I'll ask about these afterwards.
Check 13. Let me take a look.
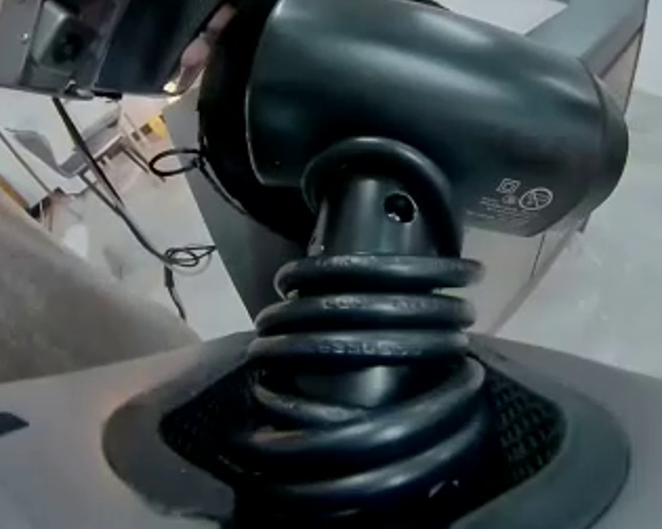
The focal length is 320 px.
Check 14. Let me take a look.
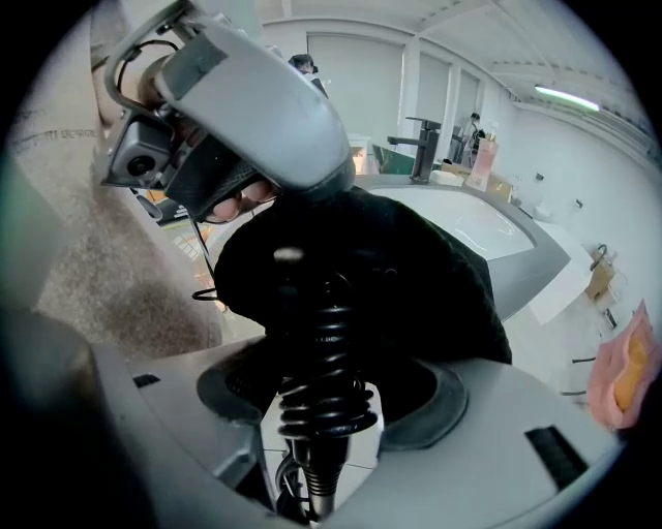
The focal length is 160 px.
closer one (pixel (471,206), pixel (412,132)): pixel (471,206)
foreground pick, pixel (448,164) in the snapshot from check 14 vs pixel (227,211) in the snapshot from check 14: pixel (227,211) in the snapshot from check 14
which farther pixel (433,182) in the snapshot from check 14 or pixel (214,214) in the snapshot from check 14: pixel (433,182) in the snapshot from check 14
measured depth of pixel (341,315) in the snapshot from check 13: 8.4 centimeters
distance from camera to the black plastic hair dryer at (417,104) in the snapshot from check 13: 8.7 centimeters
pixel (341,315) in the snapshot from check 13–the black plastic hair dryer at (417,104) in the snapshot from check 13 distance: 6.7 centimeters
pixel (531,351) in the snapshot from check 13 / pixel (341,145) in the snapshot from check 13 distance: 8.5 centimeters
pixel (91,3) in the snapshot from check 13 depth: 10.1 centimeters
